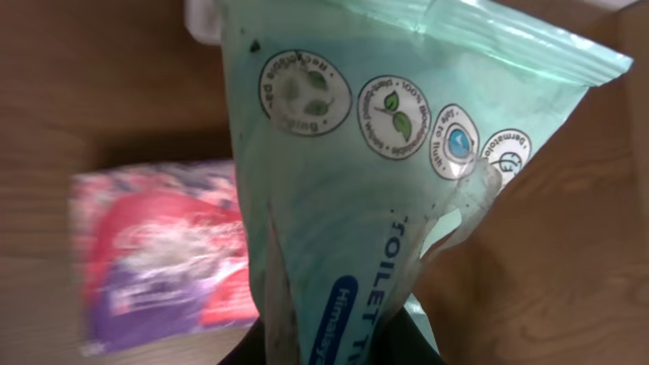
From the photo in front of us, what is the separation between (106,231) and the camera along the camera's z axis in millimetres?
214

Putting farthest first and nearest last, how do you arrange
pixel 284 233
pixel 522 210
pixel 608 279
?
pixel 608 279 → pixel 522 210 → pixel 284 233

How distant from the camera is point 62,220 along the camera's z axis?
9.78 inches

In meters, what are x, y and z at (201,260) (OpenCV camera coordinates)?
(-0.086, 0.053, 0.226)

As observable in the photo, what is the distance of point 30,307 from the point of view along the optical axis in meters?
0.236

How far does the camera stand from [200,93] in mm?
300

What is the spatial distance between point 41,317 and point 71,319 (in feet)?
0.060

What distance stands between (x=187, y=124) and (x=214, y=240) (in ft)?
0.400

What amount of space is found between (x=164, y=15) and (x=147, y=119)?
0.095 metres

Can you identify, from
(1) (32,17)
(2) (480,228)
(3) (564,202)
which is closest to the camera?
(1) (32,17)

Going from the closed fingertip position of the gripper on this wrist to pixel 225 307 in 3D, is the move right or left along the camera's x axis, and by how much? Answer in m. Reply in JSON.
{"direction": "left", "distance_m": 0.069}

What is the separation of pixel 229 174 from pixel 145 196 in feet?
0.187

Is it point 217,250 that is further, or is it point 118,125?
point 118,125

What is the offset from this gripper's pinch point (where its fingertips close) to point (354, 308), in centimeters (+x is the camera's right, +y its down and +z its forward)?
(0.6, -1.0, -3.2)

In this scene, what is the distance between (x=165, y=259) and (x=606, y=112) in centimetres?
81.7

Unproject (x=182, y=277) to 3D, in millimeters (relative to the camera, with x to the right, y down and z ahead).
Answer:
(-97, 64, 222)

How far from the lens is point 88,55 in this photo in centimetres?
26.3

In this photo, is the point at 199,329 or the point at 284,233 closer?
the point at 284,233

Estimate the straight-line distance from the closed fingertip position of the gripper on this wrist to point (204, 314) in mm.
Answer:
164

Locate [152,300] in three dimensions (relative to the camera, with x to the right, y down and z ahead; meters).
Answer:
(-0.116, 0.078, 0.219)

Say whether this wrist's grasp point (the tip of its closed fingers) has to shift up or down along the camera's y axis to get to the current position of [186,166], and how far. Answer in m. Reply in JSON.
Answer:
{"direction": "up", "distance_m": 0.046}

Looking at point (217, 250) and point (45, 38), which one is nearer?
point (217, 250)

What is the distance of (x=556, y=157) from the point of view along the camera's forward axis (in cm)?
55.6

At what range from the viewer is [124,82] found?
273 millimetres

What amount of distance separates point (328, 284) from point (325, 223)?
0.012m

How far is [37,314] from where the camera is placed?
0.780ft

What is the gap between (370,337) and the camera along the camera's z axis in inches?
2.53
